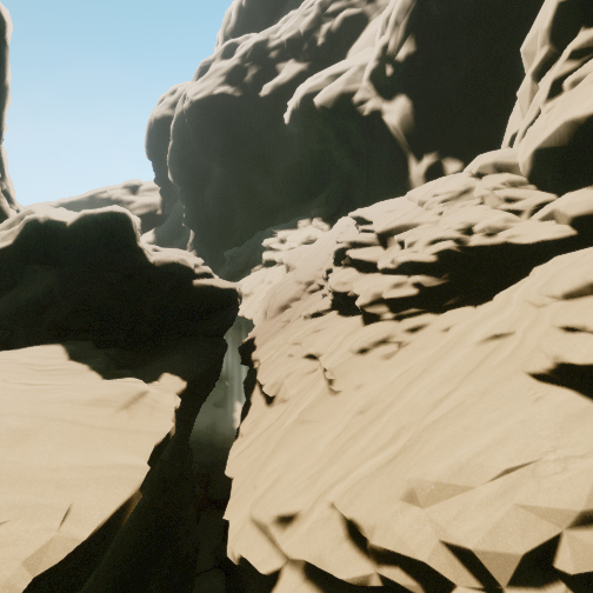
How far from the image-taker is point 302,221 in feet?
119

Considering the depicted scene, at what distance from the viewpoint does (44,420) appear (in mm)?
6962

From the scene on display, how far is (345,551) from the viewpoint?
5.64 m

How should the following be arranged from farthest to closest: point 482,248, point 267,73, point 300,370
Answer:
point 267,73 → point 300,370 → point 482,248

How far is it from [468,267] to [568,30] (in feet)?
25.8

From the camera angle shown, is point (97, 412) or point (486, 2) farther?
point (486, 2)

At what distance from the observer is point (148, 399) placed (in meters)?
8.92

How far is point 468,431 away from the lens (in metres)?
5.82

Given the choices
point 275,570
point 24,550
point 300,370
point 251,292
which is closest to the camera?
point 24,550

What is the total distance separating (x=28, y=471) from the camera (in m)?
5.75

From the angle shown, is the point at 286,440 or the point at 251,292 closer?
the point at 286,440

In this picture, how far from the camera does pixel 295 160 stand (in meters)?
41.4

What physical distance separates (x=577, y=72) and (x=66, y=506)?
1500 cm

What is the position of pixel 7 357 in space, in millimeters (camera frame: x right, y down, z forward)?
(-7847, 1659, 10018)

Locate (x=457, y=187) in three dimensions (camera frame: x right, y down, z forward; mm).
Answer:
(5465, -3687, 13082)

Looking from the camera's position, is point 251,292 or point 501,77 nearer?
point 501,77

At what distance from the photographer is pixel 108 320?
13.8 m

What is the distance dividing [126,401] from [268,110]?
4589 centimetres

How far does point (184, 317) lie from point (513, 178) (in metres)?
12.3

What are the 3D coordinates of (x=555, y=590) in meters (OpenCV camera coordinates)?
(2.70, 3.07, 3.88)

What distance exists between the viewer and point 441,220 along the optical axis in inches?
479

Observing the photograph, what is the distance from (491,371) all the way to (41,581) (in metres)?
7.61

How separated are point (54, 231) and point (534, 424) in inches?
617
